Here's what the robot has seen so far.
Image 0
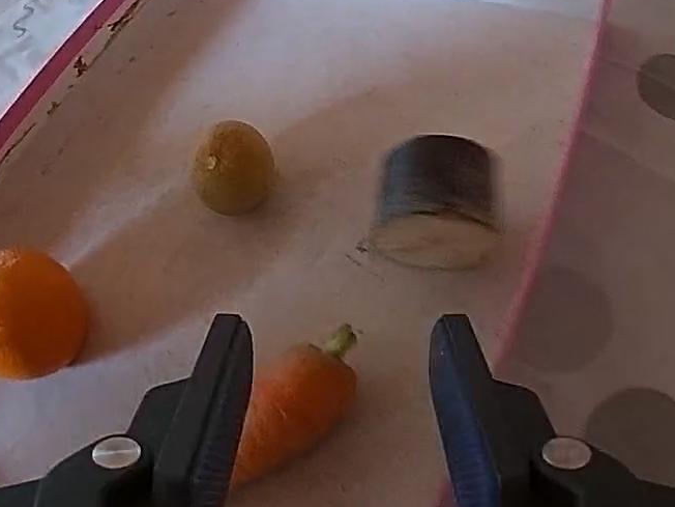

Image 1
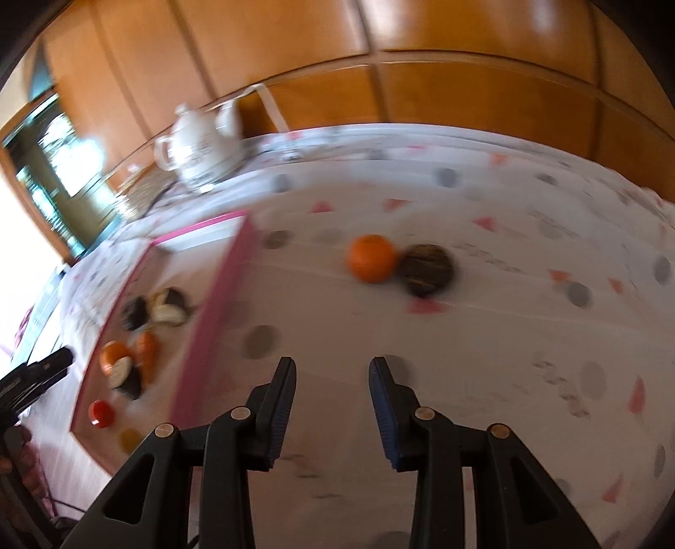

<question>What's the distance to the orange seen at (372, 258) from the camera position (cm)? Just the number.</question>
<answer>19.1</answer>
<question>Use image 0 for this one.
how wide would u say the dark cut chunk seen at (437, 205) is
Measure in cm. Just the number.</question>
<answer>3.2</answer>
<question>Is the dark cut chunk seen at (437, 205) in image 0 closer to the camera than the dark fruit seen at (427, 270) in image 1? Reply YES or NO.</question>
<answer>YES</answer>
